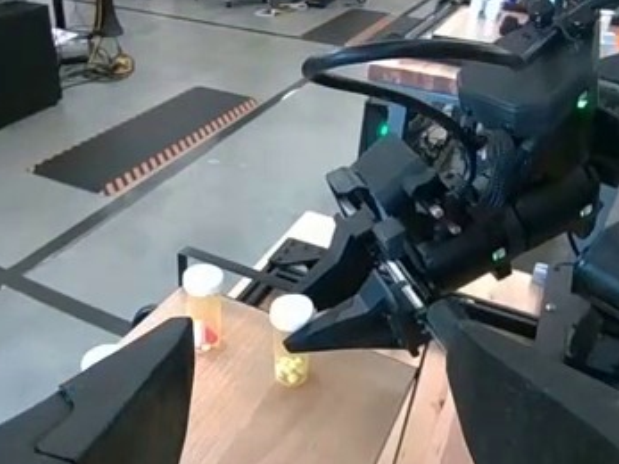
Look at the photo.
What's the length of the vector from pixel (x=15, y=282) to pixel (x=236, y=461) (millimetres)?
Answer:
1971
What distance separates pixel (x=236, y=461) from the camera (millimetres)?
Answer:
325
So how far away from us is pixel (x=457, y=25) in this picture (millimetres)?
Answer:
1867
